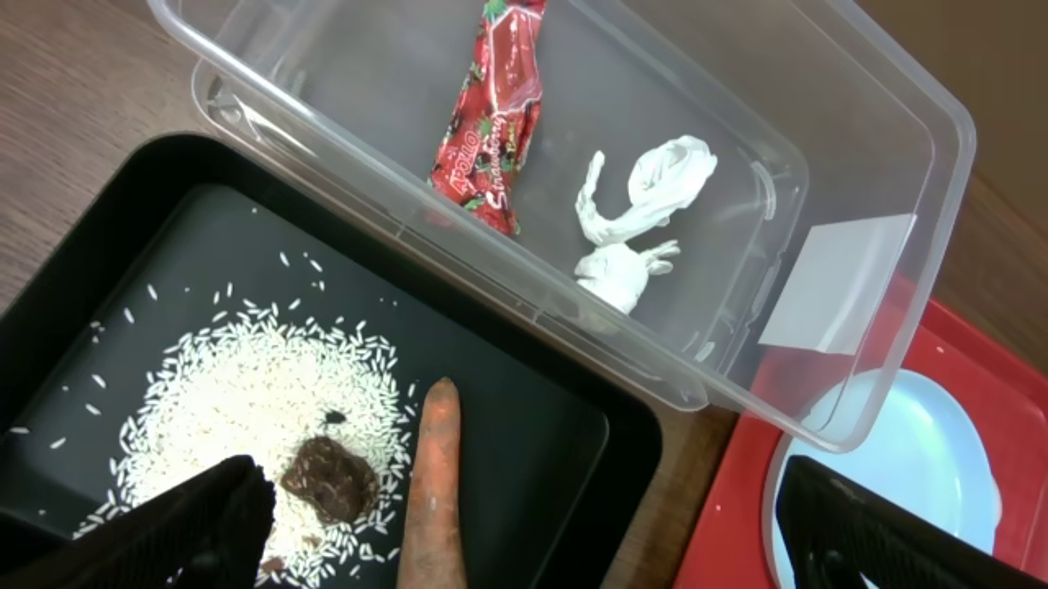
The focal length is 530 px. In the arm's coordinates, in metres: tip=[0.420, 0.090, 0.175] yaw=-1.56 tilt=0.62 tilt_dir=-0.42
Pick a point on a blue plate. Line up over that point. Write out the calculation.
Blue plate: at (919, 463)
Going straight down, the gripper lands at: (418, 395)
Offset right in the image ≈ 0.342 m
Offset up in the image ≈ -0.053 m
Image right, in the arm's axes = (cos(yaw), sin(yaw)) = (cos(-1.56), sin(-1.56)) = (0.011, -1.000)
Image up, in the arm's axes = (-sin(yaw), cos(yaw)) = (1.000, 0.011)
Move = offset right × image right + offset up × image up = 0.342 × (0.011, -1.000) + (-0.053) × (1.000, 0.011) = (-0.049, -0.343) m
New position = tip + move = (0.420, 0.090) + (-0.049, -0.343) = (0.371, -0.253) m
Length of the move = √((-0.049)² + (-0.343)²) = 0.346 m
Already lined up (within 0.02 m)? 0.346 ≥ 0.02, so no
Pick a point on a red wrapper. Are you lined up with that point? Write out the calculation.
Red wrapper: at (482, 152)
Going straight down, the gripper lands at: (418, 395)
Offset right in the image ≈ 0.027 m
Offset up in the image ≈ 0.123 m
Image right, in the arm's axes = (cos(yaw), sin(yaw)) = (cos(-1.56), sin(-1.56)) = (0.011, -1.000)
Image up, in the arm's axes = (-sin(yaw), cos(yaw)) = (1.000, 0.011)
Move = offset right × image right + offset up × image up = 0.027 × (0.011, -1.000) + 0.123 × (1.000, 0.011) = (0.123, -0.026) m
New position = tip + move = (0.420, 0.090) + (0.123, -0.026) = (0.543, 0.064) m
Length of the move = √(0.123² + (-0.026)²) = 0.126 m
Lined up (within 0.02 m)? 0.126 ≥ 0.02, so no
